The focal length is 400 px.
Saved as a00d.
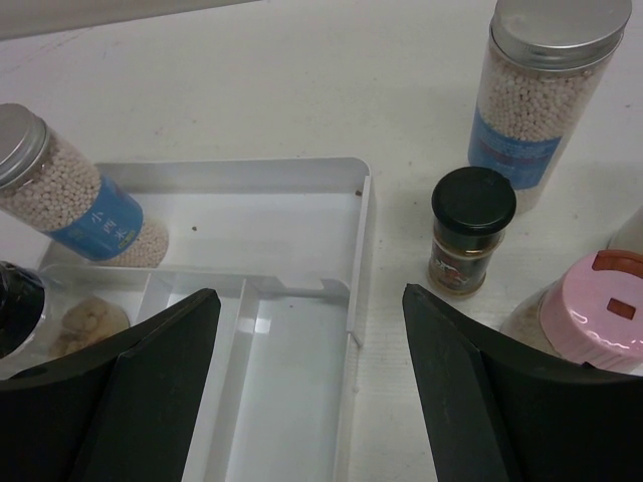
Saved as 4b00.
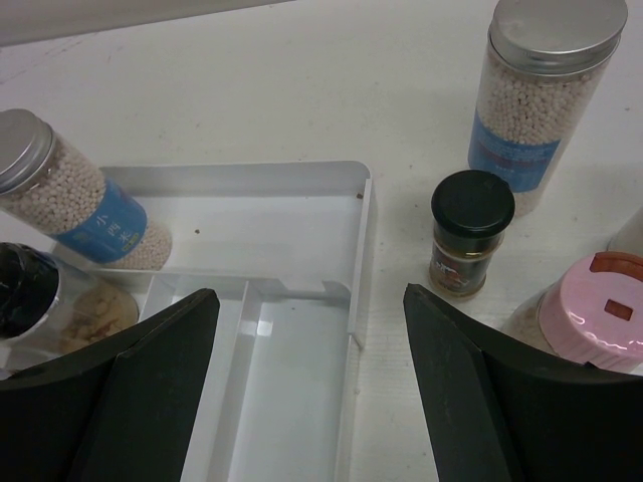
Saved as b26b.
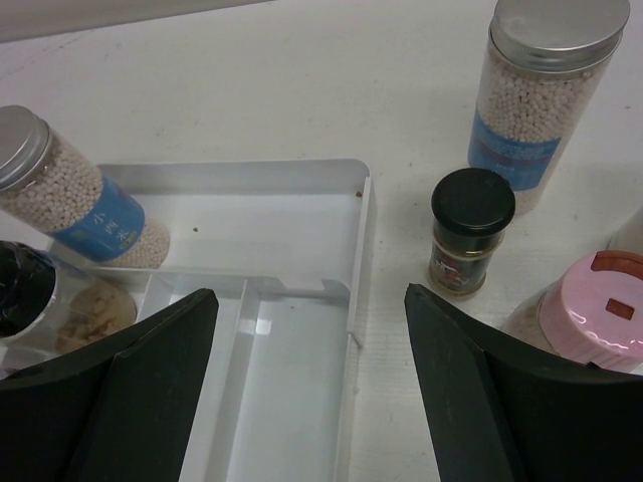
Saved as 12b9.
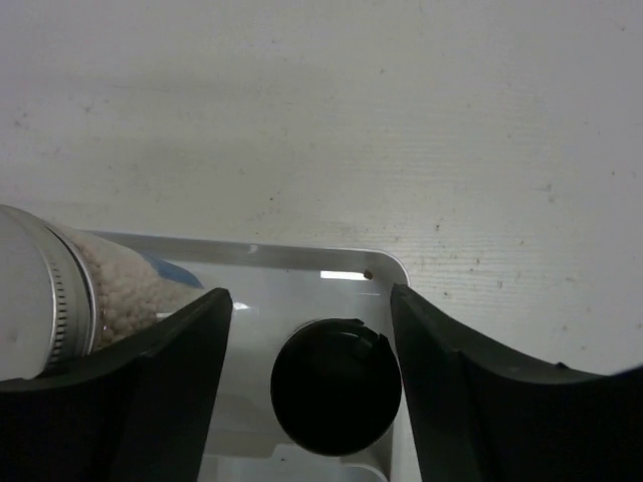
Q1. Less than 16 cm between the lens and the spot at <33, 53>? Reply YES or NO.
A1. NO.

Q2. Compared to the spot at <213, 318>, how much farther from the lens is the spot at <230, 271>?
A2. Measured from the camera, the spot at <230, 271> sits behind the spot at <213, 318> by 10.4 cm.

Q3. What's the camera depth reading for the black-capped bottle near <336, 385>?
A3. Seen from the camera, the black-capped bottle near <336, 385> lies at a depth of 12.5 cm.

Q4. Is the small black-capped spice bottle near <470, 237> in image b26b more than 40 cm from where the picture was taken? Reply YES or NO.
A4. NO.

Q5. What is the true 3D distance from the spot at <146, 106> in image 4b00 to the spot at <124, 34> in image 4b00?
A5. The straight-line distance between the spot at <146, 106> in image 4b00 and the spot at <124, 34> in image 4b00 is 17.3 cm.

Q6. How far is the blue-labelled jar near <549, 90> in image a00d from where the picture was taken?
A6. The distance between the camera and the blue-labelled jar near <549, 90> in image a00d comes out to 19.4 cm.

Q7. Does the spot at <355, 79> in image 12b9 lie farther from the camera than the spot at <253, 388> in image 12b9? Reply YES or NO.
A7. YES.

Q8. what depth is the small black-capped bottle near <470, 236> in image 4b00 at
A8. The small black-capped bottle near <470, 236> in image 4b00 sits 19.6 cm from the camera.

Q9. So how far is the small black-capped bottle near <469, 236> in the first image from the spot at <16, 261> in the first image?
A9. Straight-line distance, the small black-capped bottle near <469, 236> in the first image to the spot at <16, 261> in the first image: 42.1 cm.

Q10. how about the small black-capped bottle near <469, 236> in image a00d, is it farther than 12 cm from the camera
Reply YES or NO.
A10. YES.

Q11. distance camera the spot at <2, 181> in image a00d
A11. The spot at <2, 181> in image a00d appears at a camera distance of 22.1 cm.

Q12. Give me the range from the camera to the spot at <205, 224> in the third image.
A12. The range from the camera to the spot at <205, 224> in the third image is 35.6 cm.

